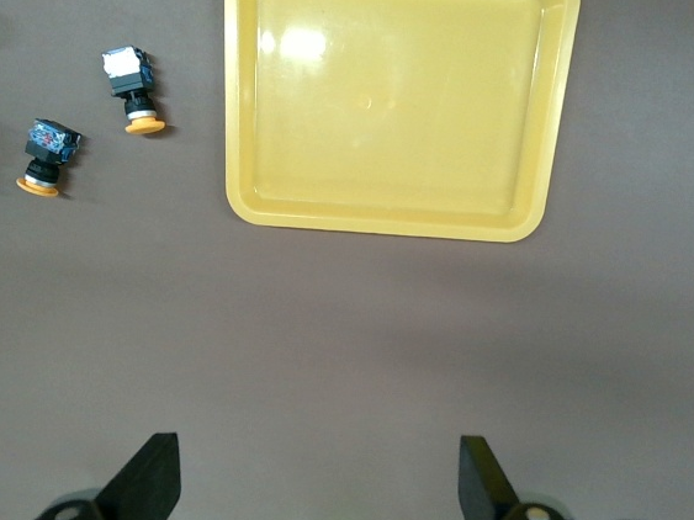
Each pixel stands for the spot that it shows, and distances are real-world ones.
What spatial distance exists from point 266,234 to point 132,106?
18.8cm

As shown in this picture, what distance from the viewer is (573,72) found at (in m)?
0.484

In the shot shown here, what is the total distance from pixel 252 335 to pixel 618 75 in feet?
1.605

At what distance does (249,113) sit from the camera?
0.503 metres

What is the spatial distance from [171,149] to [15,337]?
0.316 meters

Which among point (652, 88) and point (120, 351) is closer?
point (652, 88)

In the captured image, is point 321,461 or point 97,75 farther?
point 321,461

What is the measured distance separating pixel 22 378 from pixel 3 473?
0.155m

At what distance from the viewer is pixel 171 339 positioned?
582mm

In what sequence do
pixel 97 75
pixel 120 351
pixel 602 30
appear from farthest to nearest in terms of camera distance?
pixel 120 351 → pixel 97 75 → pixel 602 30

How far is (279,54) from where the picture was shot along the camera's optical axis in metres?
0.494

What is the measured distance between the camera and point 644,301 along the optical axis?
54.0 cm

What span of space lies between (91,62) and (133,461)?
1.657ft

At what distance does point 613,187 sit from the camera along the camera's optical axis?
1.675 feet

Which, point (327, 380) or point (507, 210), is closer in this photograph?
point (507, 210)

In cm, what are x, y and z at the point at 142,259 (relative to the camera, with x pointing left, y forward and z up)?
(23.8, 55.8, 0.0)

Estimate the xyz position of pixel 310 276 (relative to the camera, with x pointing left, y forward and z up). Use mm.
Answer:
(43, 553, -20)

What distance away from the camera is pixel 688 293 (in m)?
0.535

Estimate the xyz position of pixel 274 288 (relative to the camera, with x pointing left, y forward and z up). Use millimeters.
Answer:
(85, 559, -34)

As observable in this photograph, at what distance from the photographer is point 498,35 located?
1.574 feet

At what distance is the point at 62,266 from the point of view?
1.854ft

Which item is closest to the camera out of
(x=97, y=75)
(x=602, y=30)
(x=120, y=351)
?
(x=602, y=30)

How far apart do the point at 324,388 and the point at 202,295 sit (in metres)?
0.187
